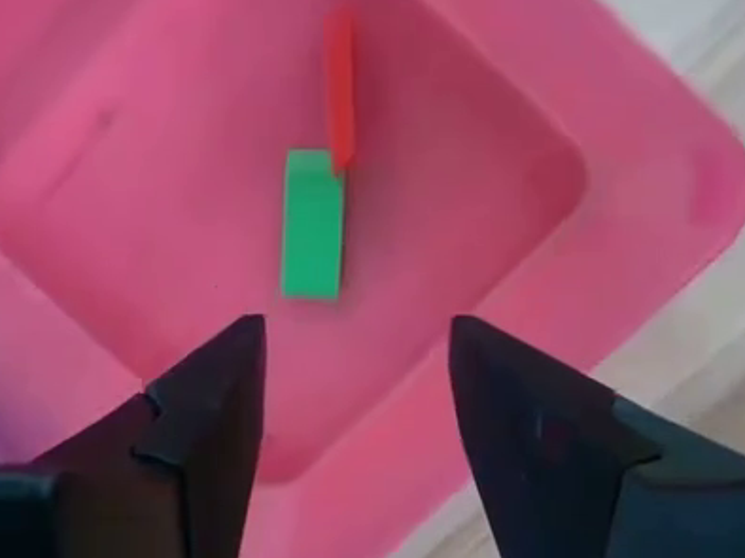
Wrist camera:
Input: Could you tell me the side and height adjustment to line the gripper up with the red eraser at pixel x=339, y=87?
Output: 0.2 centimetres to the left, then 3.5 centimetres up
Input: Along the gripper's pointing direction, how far is the fingertip plane from the red eraser at pixel x=339, y=87?
Output: 9.3 centimetres
Input: How far is the green eraser at pixel x=309, y=224 displaced sideways from the gripper fingers?
Output: 1.2 centimetres to the left
Input: Determine the axial distance between the fingertips and the green eraser at pixel x=309, y=224.
Output: 10.2 centimetres
